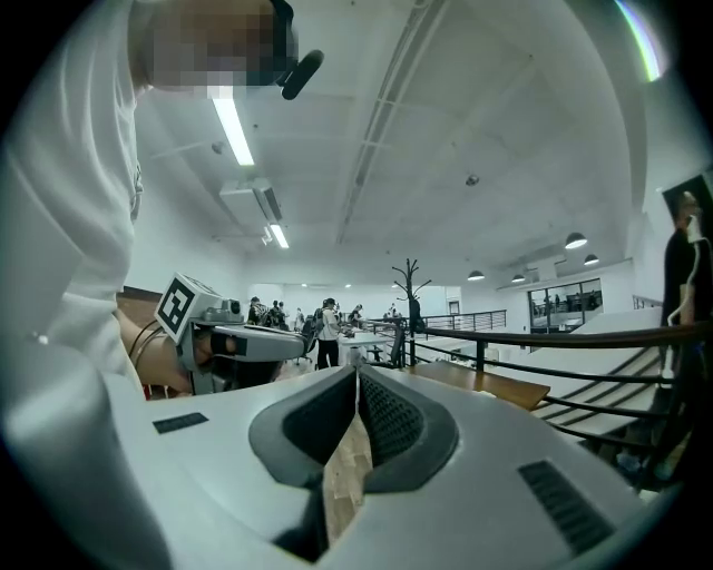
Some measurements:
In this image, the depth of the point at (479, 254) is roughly 5.4 meters.
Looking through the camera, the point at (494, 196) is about 3.0 meters away.
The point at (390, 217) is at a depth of 4.2 meters.
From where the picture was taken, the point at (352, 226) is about 4.5 meters away.
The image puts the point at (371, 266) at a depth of 5.3 meters.
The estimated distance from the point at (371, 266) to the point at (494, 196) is 3.9 meters.
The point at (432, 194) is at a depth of 3.2 meters.
